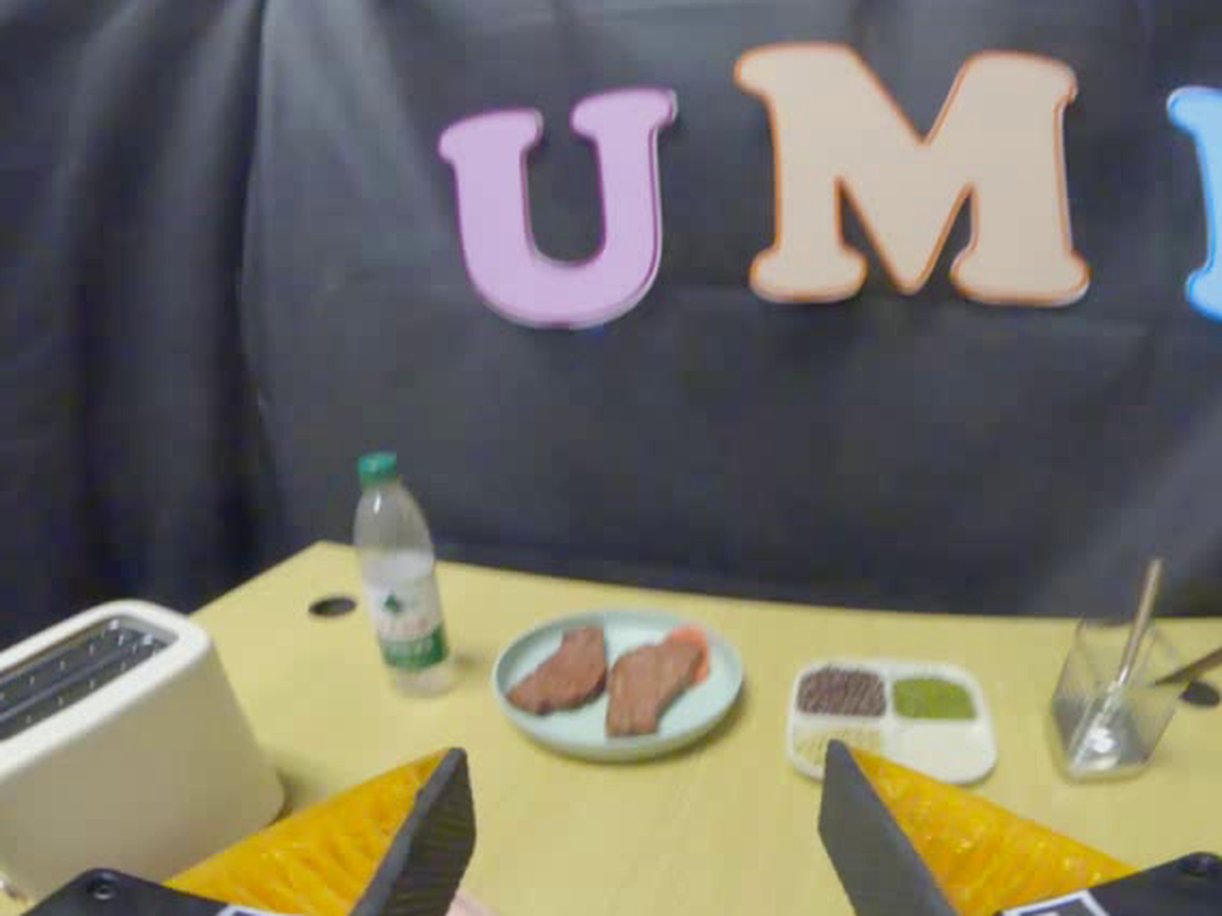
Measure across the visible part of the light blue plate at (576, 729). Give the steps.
Physical size ≈ 21.0 cm
Edges: (494, 685), (740, 685)
Size in pixels = 740 - 494 = 246 px
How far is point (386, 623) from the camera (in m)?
0.54
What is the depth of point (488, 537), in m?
0.93
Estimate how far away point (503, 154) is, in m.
0.74
